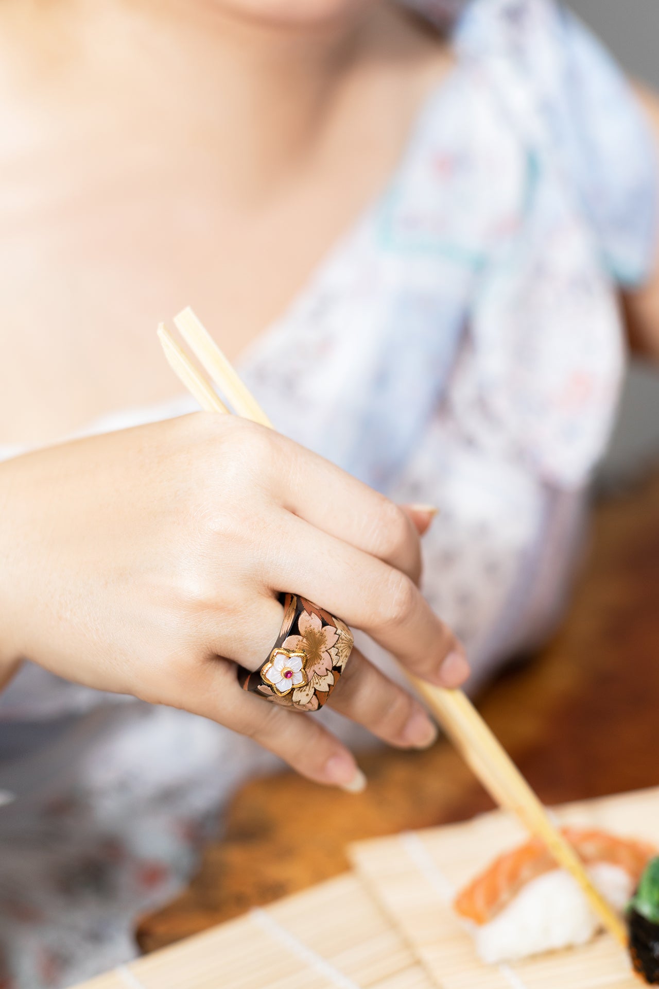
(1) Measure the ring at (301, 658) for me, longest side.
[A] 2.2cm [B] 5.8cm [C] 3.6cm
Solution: A
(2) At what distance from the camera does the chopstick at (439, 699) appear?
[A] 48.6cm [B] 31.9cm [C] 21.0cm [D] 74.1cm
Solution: B
